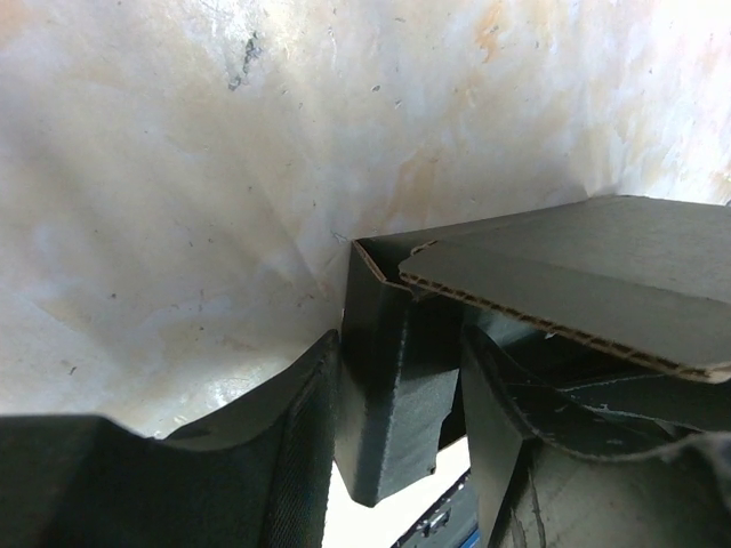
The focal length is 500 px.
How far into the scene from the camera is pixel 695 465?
0.03 metres

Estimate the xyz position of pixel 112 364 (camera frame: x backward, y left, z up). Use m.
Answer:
(-0.114, 0.056, -0.020)

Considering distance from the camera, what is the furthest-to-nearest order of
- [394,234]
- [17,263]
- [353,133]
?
[394,234] > [353,133] > [17,263]

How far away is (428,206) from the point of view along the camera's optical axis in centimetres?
15.3

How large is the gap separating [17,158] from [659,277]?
0.13 m

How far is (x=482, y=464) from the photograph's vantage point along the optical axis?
9.4 cm

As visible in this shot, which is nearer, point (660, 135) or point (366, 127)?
point (366, 127)

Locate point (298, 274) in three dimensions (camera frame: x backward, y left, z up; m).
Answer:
(-0.134, 0.018, 0.000)

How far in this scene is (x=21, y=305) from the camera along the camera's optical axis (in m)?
0.10

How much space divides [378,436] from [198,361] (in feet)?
0.18

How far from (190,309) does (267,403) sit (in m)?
0.04

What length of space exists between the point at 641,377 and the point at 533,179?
3.11 inches

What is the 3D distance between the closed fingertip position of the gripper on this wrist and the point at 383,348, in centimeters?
1.9

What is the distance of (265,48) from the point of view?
0.10 m

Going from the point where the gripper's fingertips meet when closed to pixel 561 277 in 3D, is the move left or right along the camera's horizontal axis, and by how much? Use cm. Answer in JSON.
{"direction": "right", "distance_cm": 3.5}

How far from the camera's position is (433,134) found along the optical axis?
14.1 cm

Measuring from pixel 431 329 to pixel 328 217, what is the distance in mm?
41

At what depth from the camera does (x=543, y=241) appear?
0.14 m

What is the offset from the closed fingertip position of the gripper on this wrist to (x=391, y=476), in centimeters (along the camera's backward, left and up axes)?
(-0.2, 0.4, -4.3)

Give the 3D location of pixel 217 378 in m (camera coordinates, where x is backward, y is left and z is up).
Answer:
(-0.133, 0.039, -0.028)

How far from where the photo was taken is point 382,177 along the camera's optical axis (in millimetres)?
137

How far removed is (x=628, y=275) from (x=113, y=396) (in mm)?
125

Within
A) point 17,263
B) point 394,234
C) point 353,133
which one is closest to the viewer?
point 17,263

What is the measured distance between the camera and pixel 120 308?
10.9 centimetres

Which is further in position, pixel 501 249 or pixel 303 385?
pixel 501 249

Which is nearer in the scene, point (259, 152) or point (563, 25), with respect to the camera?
point (259, 152)

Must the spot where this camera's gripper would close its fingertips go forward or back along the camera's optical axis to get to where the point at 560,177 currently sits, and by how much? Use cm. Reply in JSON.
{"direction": "forward", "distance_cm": 4.2}
